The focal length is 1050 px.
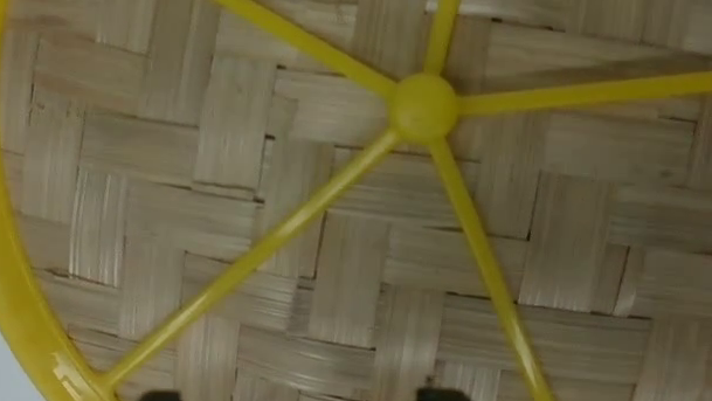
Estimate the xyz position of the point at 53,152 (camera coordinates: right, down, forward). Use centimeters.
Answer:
(-6.8, -1.1, 23.3)

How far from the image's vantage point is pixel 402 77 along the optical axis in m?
0.218

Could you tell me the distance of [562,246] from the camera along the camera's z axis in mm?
225

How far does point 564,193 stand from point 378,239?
4.0 centimetres

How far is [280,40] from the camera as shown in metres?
0.222

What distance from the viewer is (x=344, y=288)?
22.5cm

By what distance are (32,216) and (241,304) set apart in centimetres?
5.3

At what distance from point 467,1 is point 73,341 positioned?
0.379 feet

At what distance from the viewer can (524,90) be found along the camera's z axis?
21.9 centimetres

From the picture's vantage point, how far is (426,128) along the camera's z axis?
0.699 feet

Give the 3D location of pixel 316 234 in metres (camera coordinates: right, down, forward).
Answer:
(-0.008, 0.007, 0.224)

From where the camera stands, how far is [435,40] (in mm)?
218

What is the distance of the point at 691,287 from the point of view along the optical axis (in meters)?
0.231

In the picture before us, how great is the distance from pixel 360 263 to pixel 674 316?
68mm

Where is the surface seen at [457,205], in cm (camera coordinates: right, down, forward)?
(2.1, 0.1, 22.1)

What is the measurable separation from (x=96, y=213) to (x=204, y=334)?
3.6cm

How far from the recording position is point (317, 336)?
22.8 cm
